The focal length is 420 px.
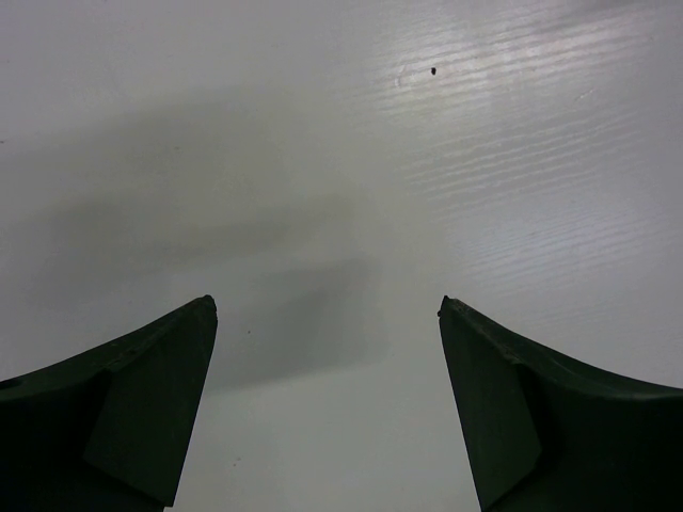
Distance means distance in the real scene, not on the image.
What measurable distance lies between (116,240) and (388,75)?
150 millimetres

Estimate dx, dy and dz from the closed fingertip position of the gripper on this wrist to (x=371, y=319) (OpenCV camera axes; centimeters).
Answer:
(2.1, 1.5, 7.3)

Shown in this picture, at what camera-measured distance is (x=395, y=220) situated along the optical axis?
206 mm

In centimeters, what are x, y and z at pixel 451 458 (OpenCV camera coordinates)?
(6.5, 12.4, 25.5)

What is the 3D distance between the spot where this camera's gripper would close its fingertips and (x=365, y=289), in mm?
70

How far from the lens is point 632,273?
0.727 ft

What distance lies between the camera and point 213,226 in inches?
7.96

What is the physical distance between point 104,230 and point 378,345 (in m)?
0.150

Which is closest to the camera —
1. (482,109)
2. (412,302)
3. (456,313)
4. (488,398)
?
(488,398)

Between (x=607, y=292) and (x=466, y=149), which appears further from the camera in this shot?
(x=607, y=292)

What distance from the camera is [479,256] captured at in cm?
21.4

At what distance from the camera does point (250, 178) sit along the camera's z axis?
196 millimetres

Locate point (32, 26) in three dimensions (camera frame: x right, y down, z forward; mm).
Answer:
(-129, -95, 171)

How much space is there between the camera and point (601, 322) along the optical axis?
23.0 cm

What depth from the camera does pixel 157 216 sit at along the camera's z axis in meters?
0.199

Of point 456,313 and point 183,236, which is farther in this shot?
point 183,236

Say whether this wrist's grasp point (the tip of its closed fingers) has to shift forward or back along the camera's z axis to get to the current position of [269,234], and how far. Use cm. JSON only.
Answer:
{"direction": "forward", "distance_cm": 5.6}

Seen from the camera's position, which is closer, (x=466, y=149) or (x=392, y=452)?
(x=466, y=149)

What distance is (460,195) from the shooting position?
8.02 inches

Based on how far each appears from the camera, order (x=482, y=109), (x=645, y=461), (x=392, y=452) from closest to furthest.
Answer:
(x=645, y=461), (x=482, y=109), (x=392, y=452)

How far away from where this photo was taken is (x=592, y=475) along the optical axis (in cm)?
6.2

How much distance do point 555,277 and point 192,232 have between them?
188mm

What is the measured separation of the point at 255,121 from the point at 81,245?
105 millimetres

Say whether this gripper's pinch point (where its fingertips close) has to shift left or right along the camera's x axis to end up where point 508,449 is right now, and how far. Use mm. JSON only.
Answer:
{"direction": "right", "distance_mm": 42}

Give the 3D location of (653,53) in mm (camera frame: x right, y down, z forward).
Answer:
(139, -92, 187)

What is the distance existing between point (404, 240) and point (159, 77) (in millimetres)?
134
